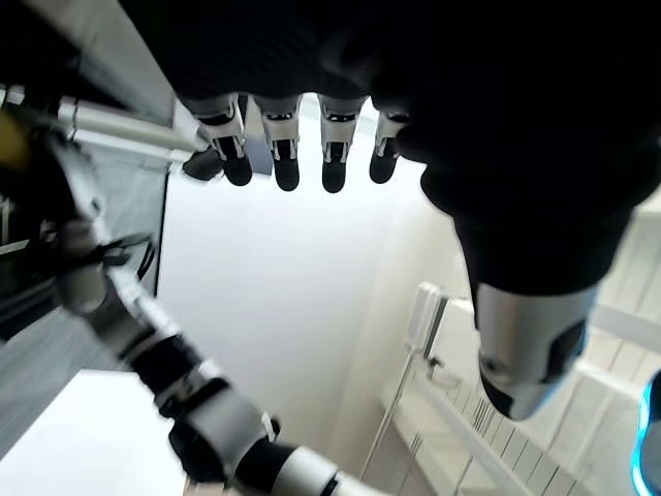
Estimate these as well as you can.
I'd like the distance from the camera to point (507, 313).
7.5 centimetres

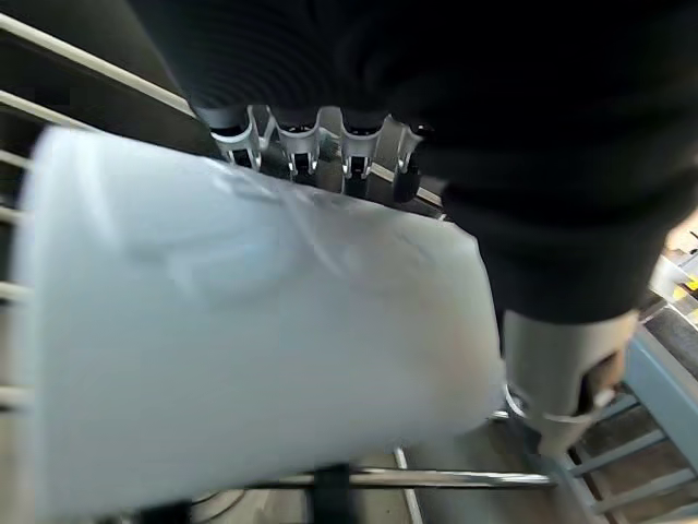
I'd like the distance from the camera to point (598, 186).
4.5 centimetres

